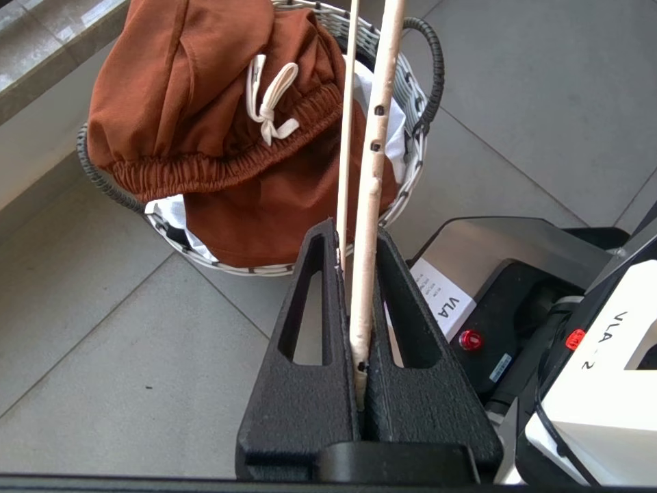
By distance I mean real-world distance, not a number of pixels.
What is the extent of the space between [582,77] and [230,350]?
3.278 feet

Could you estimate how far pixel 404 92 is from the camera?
59.8 cm

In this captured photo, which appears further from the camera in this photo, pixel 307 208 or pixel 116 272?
pixel 116 272

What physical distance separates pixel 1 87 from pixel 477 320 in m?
0.736

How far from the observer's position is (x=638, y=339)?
1.145ft

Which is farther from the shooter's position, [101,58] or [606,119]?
[606,119]

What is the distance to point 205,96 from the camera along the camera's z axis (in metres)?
0.402

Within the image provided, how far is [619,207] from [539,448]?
0.798 meters

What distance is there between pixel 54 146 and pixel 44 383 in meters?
0.421

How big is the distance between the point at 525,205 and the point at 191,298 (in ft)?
2.335

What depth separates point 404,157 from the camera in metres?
0.566

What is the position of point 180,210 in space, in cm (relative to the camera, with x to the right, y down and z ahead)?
(-16.2, -3.9, 48.0)

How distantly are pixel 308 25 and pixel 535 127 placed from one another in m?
0.724

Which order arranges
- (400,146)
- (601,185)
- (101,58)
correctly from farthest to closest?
(601,185), (101,58), (400,146)

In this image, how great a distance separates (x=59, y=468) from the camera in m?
0.727

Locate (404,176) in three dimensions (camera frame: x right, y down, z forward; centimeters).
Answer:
(9.4, -8.8, 56.4)

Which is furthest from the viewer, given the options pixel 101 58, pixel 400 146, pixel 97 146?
pixel 101 58

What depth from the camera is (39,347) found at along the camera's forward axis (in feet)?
2.529

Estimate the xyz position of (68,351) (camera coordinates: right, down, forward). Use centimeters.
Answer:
(-47.1, 19.1, 77.8)

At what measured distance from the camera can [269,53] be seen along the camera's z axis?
44.0 centimetres

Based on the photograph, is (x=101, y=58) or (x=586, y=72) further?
(x=586, y=72)

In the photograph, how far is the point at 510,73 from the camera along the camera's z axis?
1.040 metres

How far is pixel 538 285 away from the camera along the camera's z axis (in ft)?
2.101
